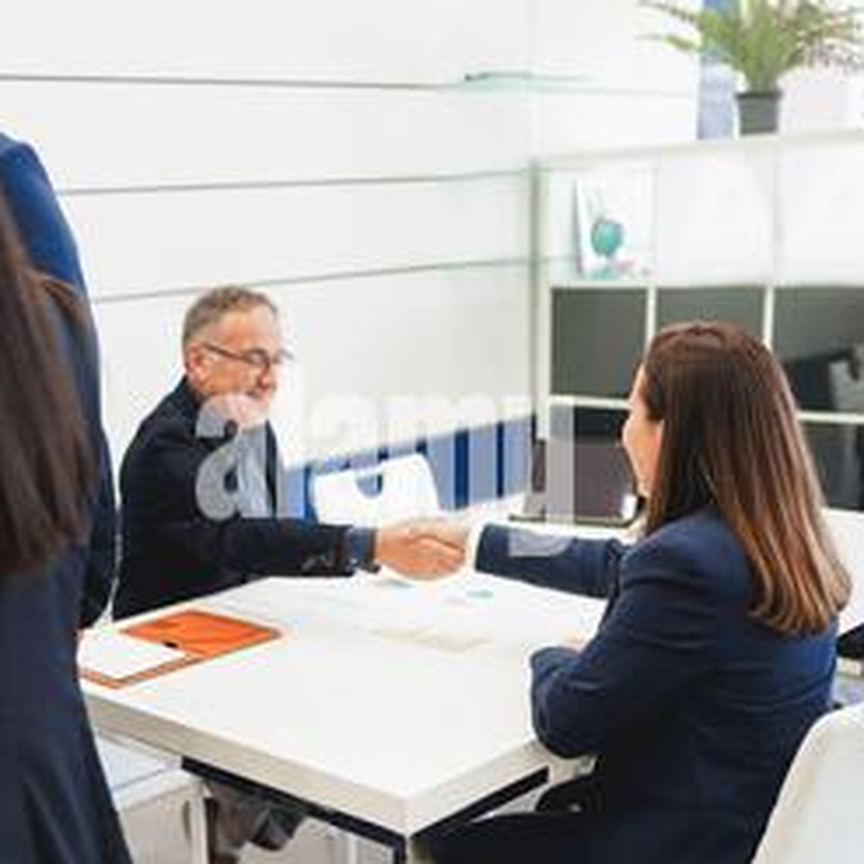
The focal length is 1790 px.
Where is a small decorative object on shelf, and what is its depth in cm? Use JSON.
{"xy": [610, 225], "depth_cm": 486.1}
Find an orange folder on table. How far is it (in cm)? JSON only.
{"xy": [187, 641], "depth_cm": 287.0}
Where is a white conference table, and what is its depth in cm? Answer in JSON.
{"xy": [421, 687], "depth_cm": 267.0}
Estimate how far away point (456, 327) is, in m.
4.61
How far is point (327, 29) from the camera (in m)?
4.04
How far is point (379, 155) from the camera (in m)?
4.25
